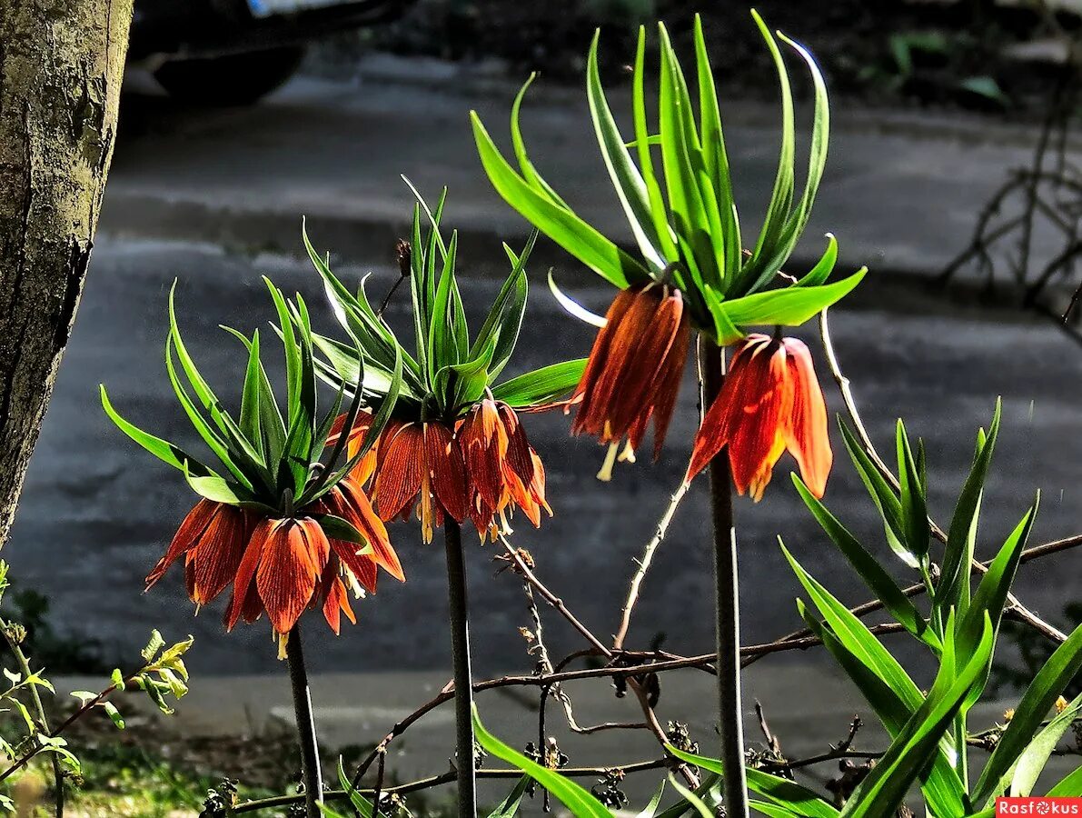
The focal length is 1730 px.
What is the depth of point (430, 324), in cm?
59.8
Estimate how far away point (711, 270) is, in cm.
49.9
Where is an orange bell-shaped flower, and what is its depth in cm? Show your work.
Position in the image: (633, 370)
Edges: (600, 478), (661, 285)
Size in the image = √((661 - 600)² + (478 - 285)²) = 202 px
Physical size ≈ 5.9 cm
Distance = focal length × physical size / size in the image = 1730 × 5.9 / 202 = 50.5 cm
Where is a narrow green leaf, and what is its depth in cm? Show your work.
Position in the image: (621, 164)
Edges: (595, 32), (656, 267)
Size in the image = √((656 - 595)² + (267 - 32)²) = 243 px
Physical size ≈ 7.2 cm
Distance = focal length × physical size / size in the image = 1730 × 7.2 / 243 = 51.3 cm
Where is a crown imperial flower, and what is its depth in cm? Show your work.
Position in the image: (273, 489)
Edges: (170, 294), (283, 648)
Size in the image = √((283 - 170)² + (648 - 294)²) = 372 px
Physical size ≈ 12.3 cm
Distance = focal length × physical size / size in the image = 1730 × 12.3 / 372 = 57.2 cm
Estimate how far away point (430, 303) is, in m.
0.610
